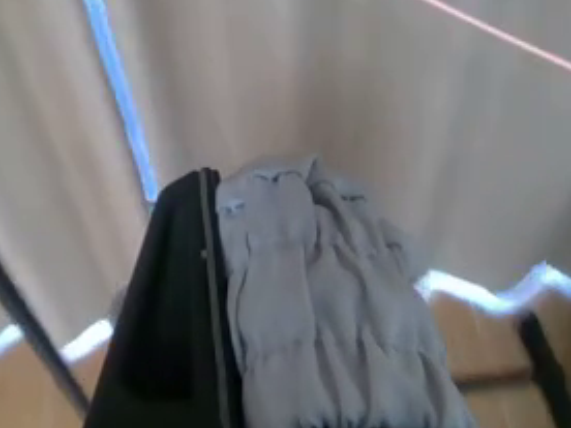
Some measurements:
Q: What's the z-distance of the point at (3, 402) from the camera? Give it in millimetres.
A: 1217 mm.
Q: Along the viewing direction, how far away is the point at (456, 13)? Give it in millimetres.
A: 735 mm.
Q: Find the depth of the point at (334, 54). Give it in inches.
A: 31.9 in.
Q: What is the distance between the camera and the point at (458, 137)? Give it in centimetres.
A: 92.9 cm.
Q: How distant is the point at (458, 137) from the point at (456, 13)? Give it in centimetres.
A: 22.7 cm.
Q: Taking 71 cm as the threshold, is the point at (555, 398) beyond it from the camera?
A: Yes.
